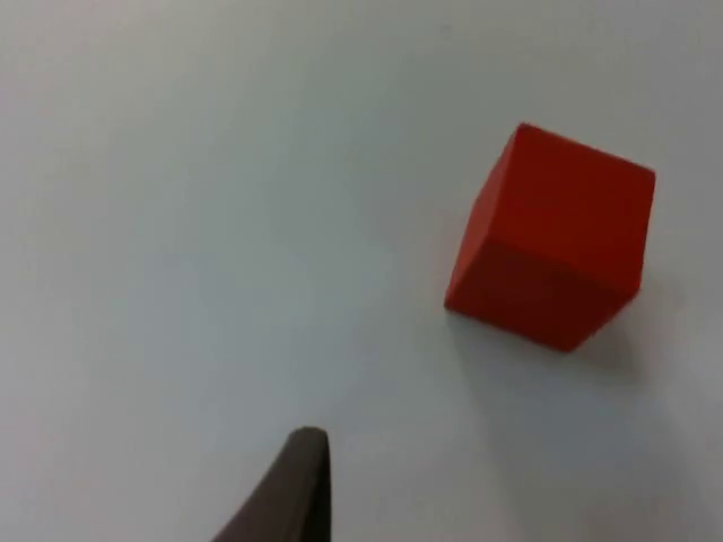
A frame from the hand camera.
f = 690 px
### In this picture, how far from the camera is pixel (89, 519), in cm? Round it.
Roughly 20cm from the viewpoint.

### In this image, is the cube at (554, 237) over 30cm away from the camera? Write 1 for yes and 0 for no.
0

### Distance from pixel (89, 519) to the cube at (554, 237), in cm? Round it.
Straight line: 15cm.

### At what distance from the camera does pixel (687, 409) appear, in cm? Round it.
Somewhere near 24cm.

